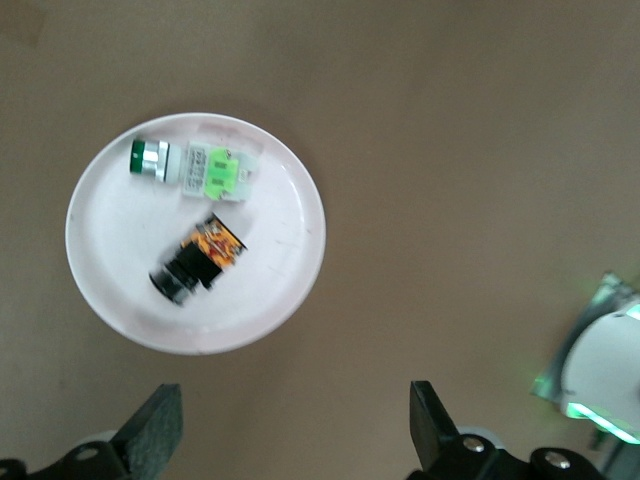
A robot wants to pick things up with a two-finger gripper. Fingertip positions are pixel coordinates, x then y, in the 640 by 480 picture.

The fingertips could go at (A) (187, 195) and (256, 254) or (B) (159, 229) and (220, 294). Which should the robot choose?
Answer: B

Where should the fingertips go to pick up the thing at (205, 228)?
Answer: [[169, 233], [223, 281]]

